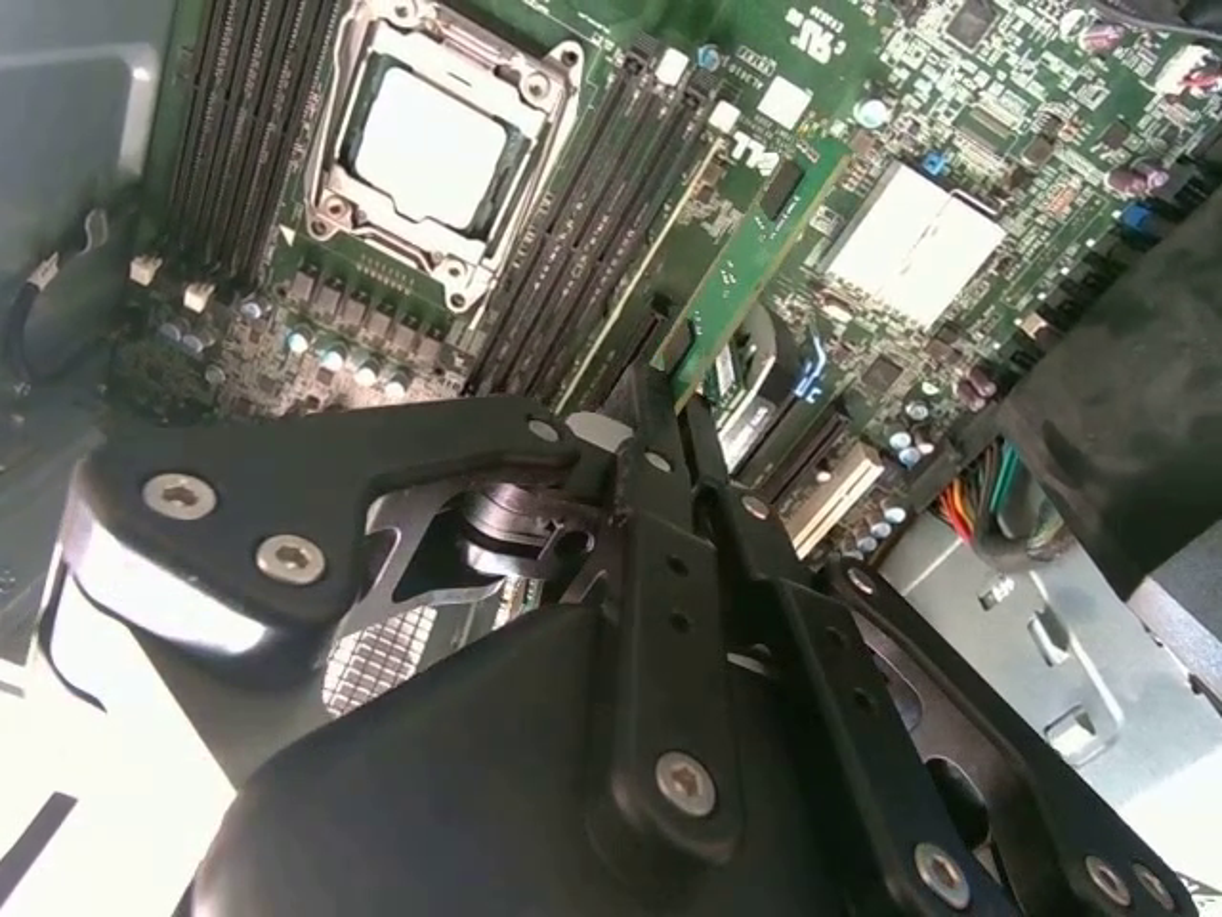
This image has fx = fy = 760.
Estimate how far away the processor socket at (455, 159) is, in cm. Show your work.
Physical span ≈ 7.7 cm
Edges: (323, 122), (545, 185)
Span in pixels = √((545 - 323)² + (185 - 122)²) = 231 px
Depth = focal length × physical span / span in pixels = 760 × 7.7 / 231 = 25.3 cm
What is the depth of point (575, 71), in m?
0.24
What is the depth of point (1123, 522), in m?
0.20
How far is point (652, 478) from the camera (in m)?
0.12
